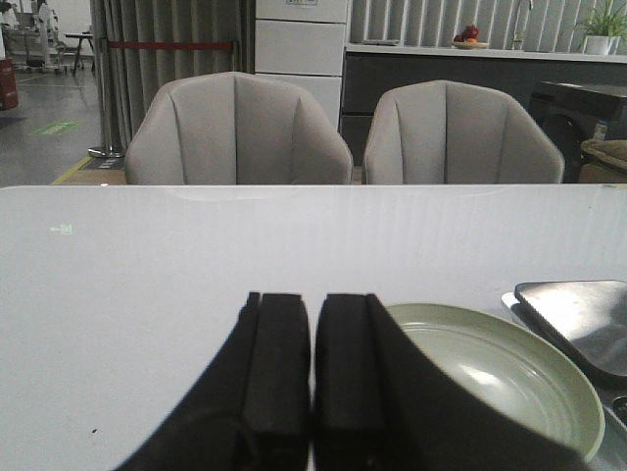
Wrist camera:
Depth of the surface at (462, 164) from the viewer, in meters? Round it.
1.26 meters.
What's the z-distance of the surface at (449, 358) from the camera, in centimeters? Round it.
42 centimeters.
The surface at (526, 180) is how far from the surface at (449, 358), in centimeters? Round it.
90 centimeters.
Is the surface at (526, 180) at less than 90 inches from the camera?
Yes.
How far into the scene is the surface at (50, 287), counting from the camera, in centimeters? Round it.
52 centimeters.
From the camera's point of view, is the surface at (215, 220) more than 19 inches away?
Yes.
